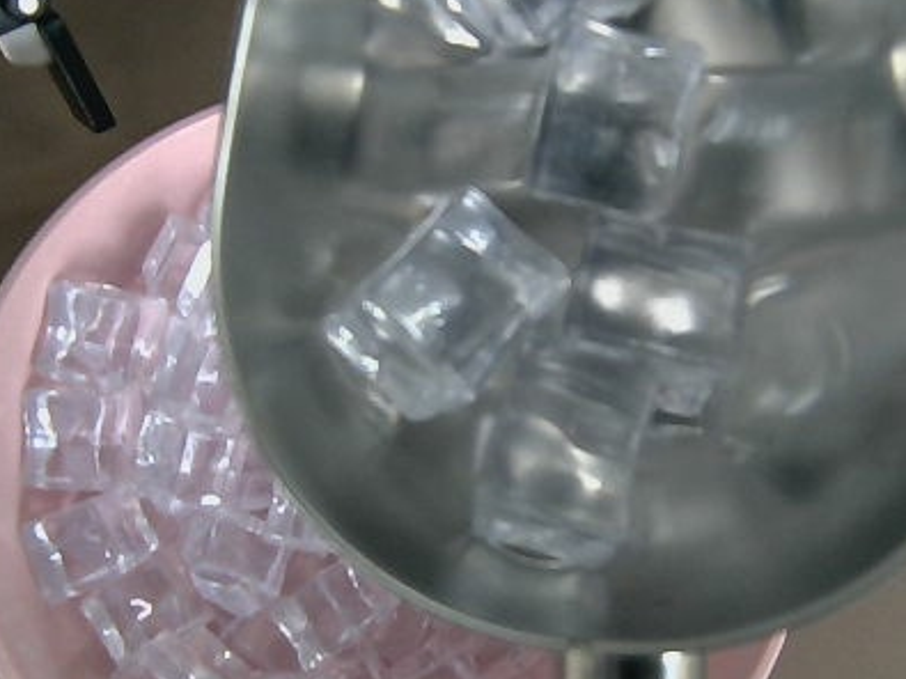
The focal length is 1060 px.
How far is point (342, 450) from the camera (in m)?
0.13
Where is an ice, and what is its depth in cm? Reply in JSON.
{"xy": [425, 326], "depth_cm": 13.1}
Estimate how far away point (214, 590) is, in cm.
28.5
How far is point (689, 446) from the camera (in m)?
0.13
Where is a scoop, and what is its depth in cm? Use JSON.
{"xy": [900, 297], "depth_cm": 12.9}
